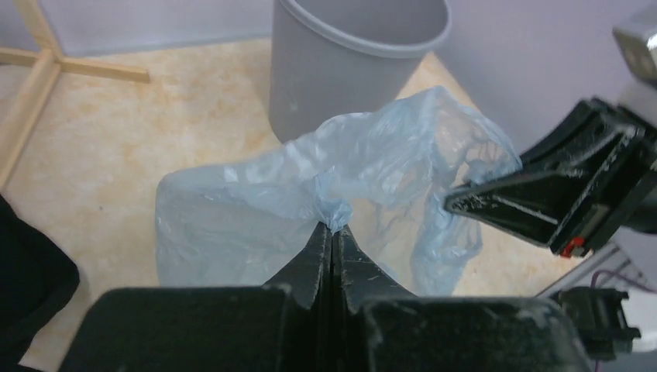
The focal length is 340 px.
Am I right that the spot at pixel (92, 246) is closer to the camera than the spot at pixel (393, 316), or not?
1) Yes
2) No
2)
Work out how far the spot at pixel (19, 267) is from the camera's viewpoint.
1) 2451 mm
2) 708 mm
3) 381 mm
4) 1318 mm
3)
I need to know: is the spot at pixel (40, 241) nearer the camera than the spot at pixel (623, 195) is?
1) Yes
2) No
2)
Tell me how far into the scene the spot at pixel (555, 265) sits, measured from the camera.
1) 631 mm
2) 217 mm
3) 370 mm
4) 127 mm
1)
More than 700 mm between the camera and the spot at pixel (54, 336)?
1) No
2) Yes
1)
